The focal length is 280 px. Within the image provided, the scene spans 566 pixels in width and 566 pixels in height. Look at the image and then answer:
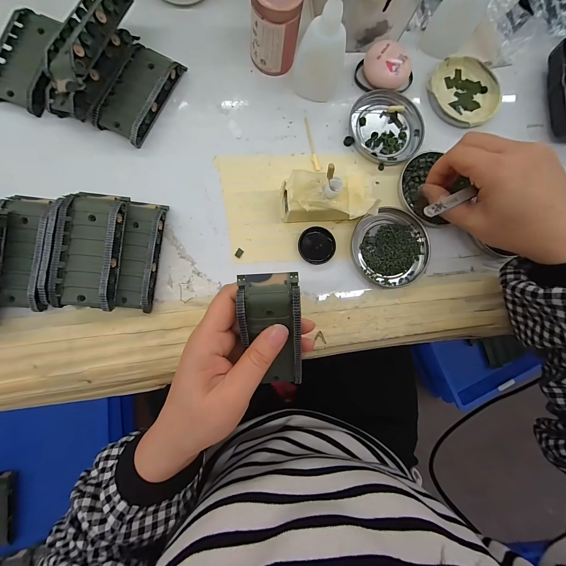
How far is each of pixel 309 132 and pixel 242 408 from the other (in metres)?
0.27

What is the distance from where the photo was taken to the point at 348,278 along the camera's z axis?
272mm

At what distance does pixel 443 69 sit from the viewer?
0.31 metres

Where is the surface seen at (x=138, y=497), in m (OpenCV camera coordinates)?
(-0.110, 0.163, 0.210)

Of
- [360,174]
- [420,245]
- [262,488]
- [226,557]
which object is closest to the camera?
[226,557]

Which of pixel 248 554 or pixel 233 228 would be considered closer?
pixel 248 554

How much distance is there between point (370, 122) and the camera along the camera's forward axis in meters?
0.29

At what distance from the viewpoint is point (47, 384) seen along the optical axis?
22.8cm

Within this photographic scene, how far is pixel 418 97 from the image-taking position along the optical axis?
32.1 cm

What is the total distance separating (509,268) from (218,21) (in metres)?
0.38

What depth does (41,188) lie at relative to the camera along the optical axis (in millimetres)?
263

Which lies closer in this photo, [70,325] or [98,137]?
[70,325]

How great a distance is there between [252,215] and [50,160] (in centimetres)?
19.5

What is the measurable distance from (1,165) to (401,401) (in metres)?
0.60

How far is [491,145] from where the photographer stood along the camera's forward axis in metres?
0.22

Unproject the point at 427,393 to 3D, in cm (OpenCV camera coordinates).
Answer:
(52.7, 40.3, 101.0)

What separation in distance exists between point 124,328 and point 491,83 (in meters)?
0.46

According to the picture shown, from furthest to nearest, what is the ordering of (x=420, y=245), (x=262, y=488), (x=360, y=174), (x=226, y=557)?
(x=420, y=245)
(x=360, y=174)
(x=262, y=488)
(x=226, y=557)

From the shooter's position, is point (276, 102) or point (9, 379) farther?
point (276, 102)

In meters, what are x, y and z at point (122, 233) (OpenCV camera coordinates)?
(-0.137, -0.042, 0.236)

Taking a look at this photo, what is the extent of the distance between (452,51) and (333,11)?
181 mm

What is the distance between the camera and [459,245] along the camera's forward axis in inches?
11.46

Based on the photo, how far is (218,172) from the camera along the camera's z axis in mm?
270
